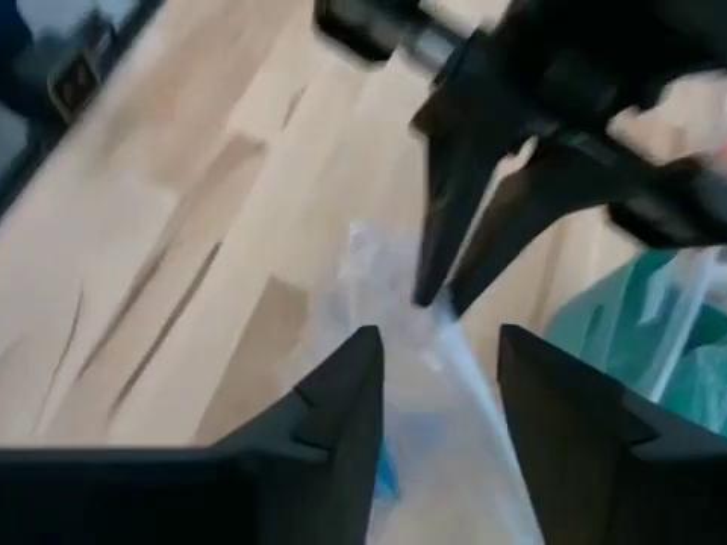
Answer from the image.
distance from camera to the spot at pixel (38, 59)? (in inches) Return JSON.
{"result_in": 13.8}
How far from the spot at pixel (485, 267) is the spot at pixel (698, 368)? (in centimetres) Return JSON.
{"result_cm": 21.1}
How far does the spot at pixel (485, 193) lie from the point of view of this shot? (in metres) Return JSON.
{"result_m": 0.174}
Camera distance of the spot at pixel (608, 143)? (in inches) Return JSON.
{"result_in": 6.6}
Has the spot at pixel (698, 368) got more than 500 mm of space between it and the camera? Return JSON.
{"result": false}
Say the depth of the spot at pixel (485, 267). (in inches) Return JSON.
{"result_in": 6.7}
